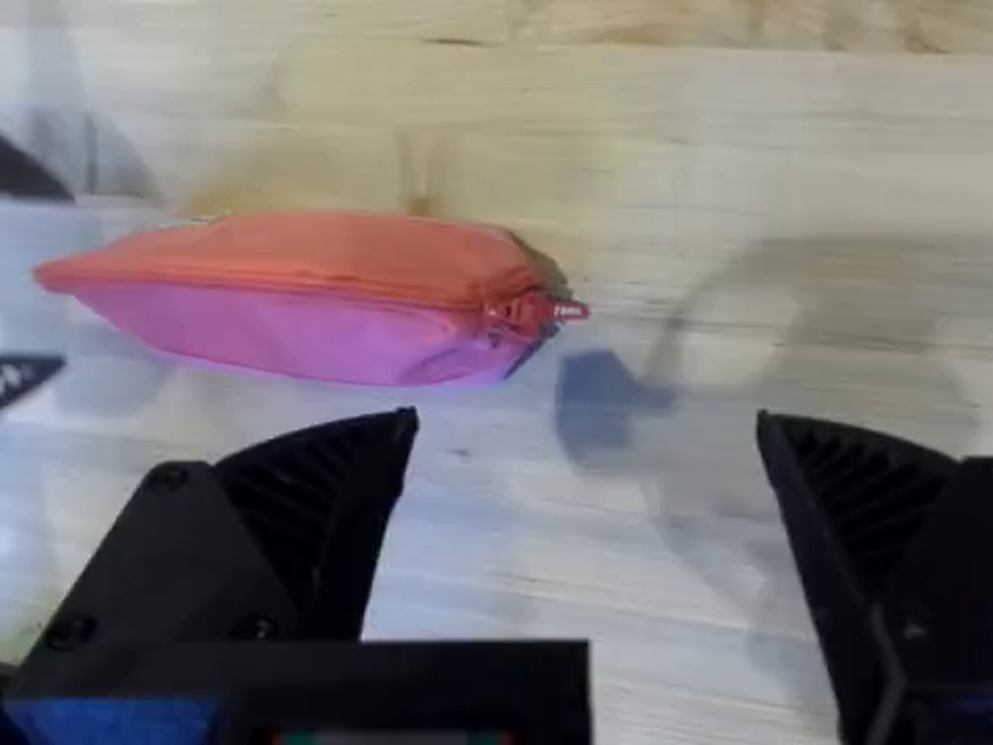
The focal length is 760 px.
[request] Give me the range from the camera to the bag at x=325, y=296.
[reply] 0.309 m
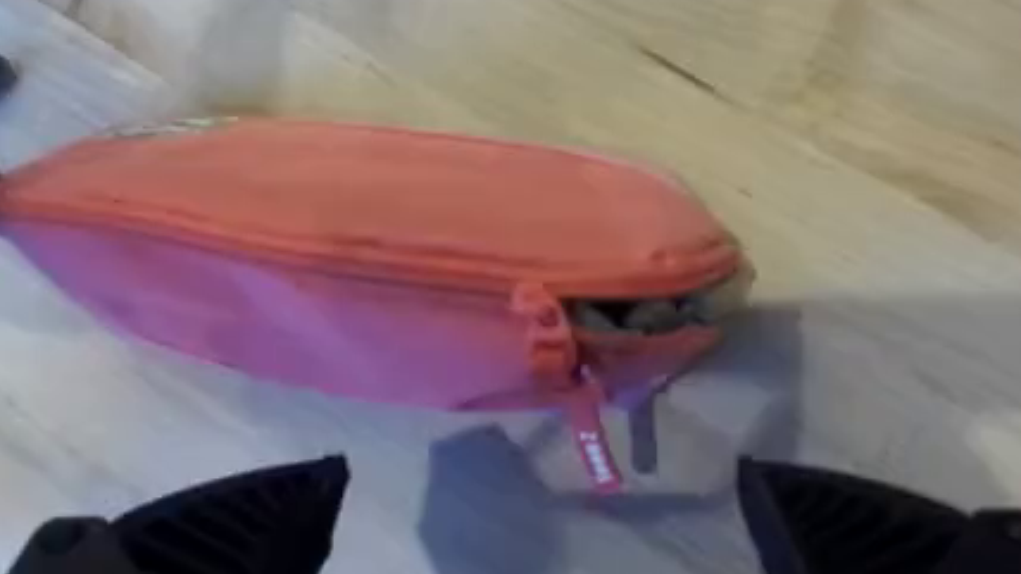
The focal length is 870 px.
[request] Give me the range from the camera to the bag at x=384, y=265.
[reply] 0.208 m
